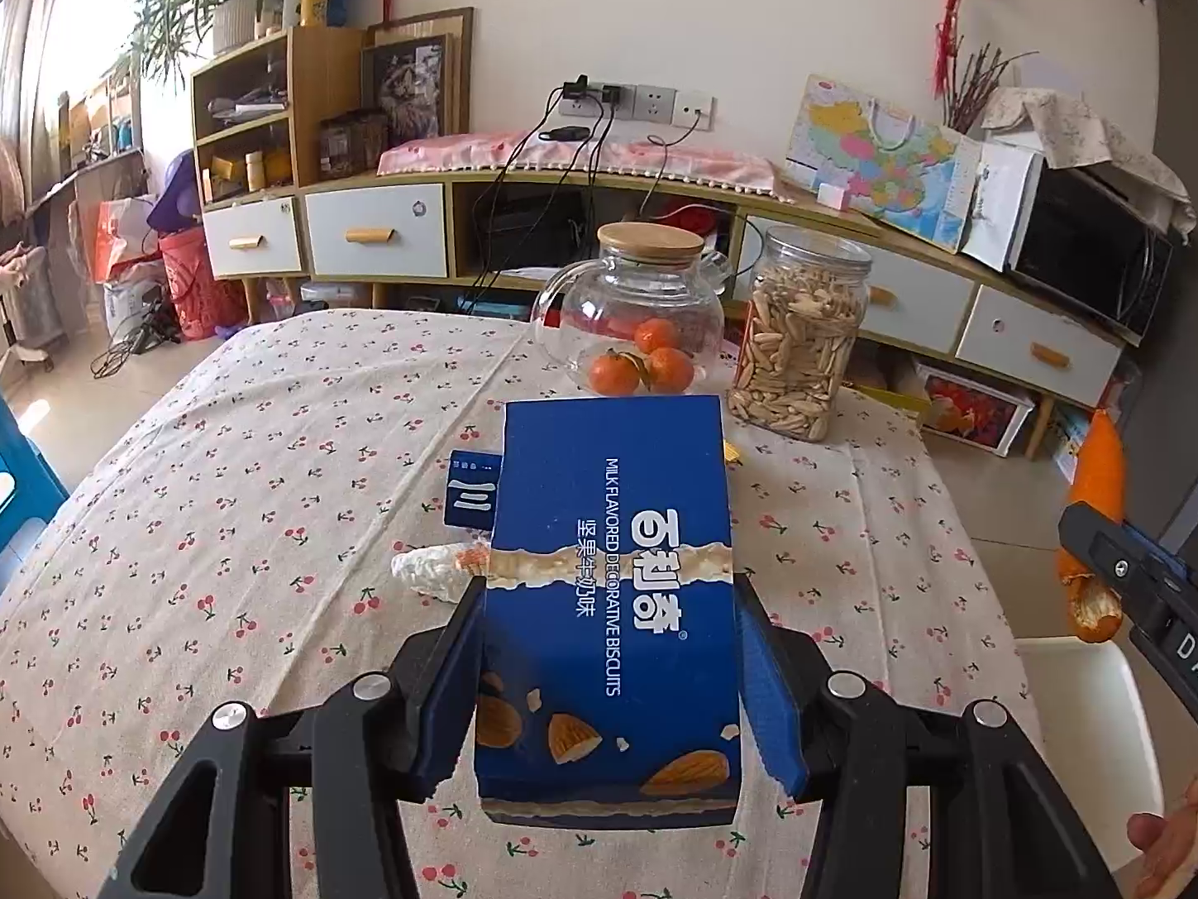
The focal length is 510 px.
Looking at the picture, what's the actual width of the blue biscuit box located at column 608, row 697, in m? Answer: ~0.050 m
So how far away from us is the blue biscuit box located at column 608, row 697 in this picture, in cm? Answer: ~8.9 cm
